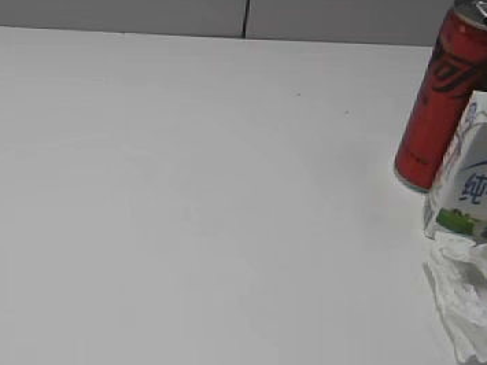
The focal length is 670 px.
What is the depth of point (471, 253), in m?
0.452
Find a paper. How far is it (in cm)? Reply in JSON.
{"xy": [482, 342], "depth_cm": 42.2}
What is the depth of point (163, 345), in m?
0.416
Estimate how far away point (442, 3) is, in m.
0.688
